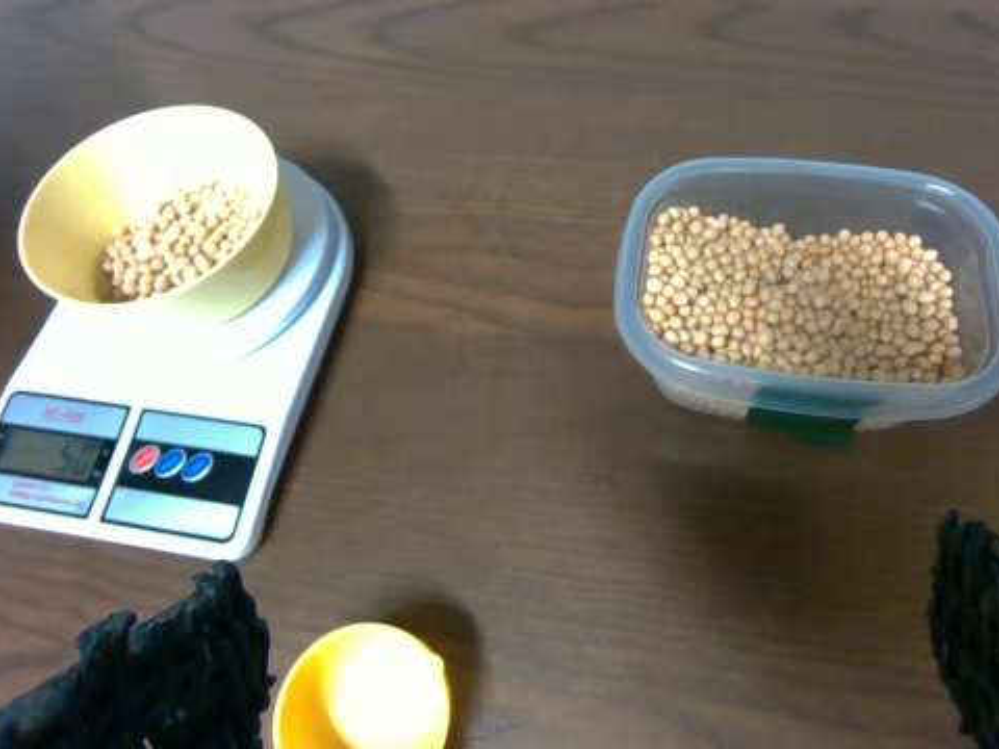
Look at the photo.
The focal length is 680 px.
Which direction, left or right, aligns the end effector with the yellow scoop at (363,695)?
The yellow scoop at (363,695)? left.
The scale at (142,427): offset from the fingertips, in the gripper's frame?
The hand-frame displacement from the fingertips to the scale at (142,427) is 208 millimeters to the left, 88 millimeters down and 209 millimeters forward.
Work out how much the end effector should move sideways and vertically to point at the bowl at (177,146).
203 millimeters to the left and 33 millimeters up, roughly.
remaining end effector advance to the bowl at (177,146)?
Something like 286 millimeters.
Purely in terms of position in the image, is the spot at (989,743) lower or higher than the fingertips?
In the image, the spot at (989,743) appears lower than the fingertips.
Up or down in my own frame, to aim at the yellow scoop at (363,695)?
Go down to aim at the yellow scoop at (363,695).
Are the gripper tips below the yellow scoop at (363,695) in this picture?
No.
